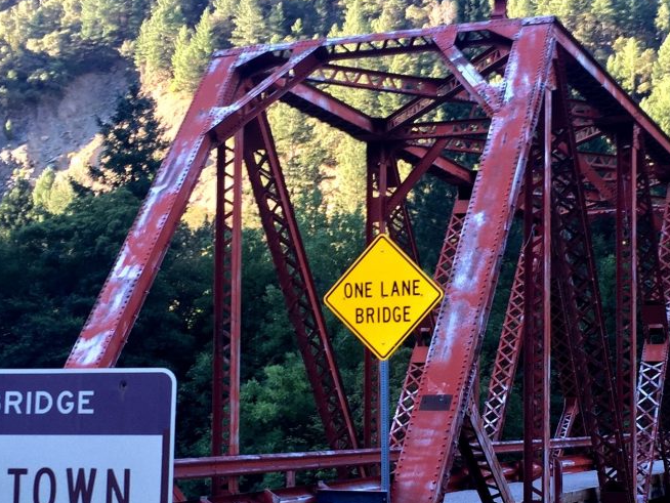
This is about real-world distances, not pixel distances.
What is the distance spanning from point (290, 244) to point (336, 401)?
1805 millimetres

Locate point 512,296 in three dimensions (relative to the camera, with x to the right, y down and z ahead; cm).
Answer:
(179, 46, 1179)

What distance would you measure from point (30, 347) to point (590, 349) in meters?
17.0

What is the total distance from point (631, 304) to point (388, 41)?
4.26 metres

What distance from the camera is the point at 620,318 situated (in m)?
12.9

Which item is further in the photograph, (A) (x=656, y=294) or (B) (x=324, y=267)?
(B) (x=324, y=267)

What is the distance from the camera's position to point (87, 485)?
2.63m

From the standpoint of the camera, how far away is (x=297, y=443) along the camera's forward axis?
32.6 m

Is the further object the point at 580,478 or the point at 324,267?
the point at 324,267

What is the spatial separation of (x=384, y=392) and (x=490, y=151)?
366 centimetres

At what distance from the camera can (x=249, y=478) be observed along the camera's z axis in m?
31.6

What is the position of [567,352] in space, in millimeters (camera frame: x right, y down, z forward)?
(2225, 972, 11150)

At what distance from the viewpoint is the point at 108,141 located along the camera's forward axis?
54.0 metres

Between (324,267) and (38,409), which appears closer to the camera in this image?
(38,409)

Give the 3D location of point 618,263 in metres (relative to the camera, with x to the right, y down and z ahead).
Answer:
(3.18, 0.14, 13.10)

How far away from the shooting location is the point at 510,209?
29.8ft

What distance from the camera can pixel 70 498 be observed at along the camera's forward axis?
8.60ft

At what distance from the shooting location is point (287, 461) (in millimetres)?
7591

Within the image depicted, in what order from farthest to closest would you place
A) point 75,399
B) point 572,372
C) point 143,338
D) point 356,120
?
1. point 143,338
2. point 356,120
3. point 572,372
4. point 75,399

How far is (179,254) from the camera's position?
1571 inches

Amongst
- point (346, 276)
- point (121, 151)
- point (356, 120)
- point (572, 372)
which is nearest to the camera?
point (346, 276)

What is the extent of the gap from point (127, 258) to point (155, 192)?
84 centimetres

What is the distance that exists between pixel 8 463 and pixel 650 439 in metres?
12.7
